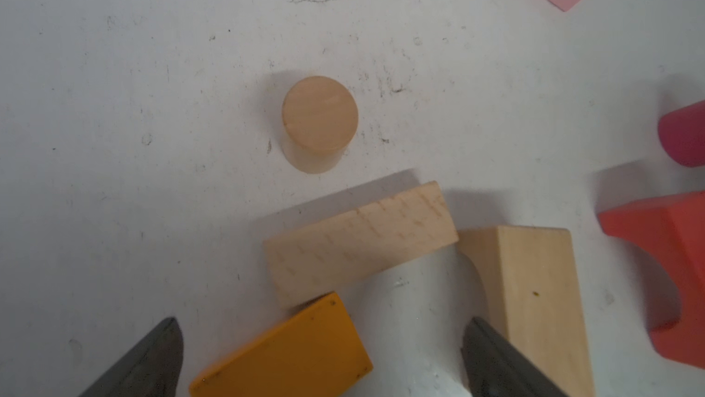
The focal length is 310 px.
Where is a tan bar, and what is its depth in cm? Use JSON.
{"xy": [360, 242], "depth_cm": 12.1}
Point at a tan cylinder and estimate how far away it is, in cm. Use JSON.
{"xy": [318, 114], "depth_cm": 11.7}
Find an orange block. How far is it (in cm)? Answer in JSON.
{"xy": [280, 358], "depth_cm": 10.7}
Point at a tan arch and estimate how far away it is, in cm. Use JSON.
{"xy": [530, 300], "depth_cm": 10.7}
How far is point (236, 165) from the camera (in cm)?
13.8
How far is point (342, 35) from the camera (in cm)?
16.3
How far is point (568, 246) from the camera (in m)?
0.112
